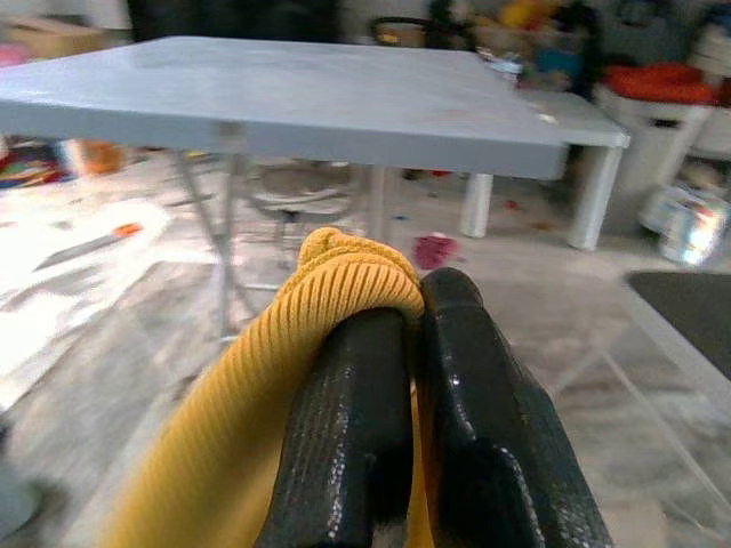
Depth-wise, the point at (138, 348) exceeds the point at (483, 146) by 63.6 centimeters.
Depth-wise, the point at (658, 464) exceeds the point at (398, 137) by 42.1 centimeters.
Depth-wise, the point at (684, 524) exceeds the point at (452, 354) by 77.9 centimeters.
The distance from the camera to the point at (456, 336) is 6.7 centimeters.
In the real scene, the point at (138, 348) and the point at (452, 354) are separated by 123.4 centimeters, point to point.
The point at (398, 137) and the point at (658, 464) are 87.6 centimeters apart.
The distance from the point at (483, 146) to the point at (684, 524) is 82.1 centimeters.
